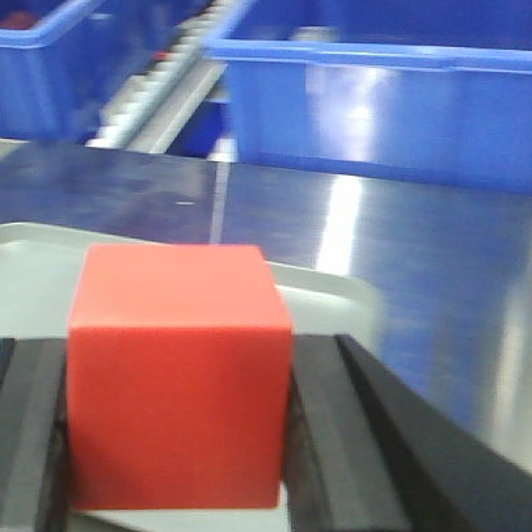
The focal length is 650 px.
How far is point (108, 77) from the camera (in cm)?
92.5
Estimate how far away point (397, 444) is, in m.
0.08
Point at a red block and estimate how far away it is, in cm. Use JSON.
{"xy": [178, 354], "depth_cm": 9.7}
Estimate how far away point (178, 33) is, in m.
1.13
